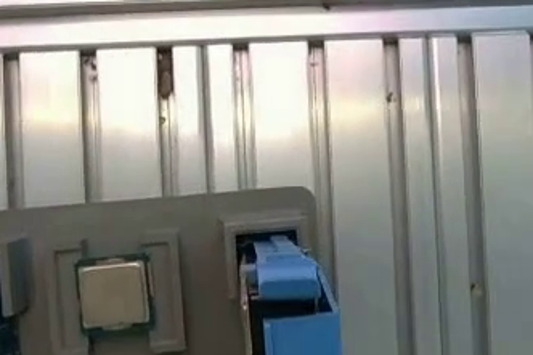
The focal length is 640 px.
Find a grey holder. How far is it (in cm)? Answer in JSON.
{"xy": [187, 241], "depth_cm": 32.1}
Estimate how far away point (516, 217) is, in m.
0.337
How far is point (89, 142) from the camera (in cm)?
33.3
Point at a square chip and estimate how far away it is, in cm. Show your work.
Location: (113, 293)
Endpoints: (112, 259), (115, 330)
Apparent size = √((115 - 112)² + (330 - 259)²) = 71 px
Actual size ≈ 3.4 cm
Depth = focal length × actual size / apparent size = 640 × 3.4 / 71 = 30.6 cm
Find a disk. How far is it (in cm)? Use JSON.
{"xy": [296, 330], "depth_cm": 17.2}
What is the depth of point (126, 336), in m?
0.319
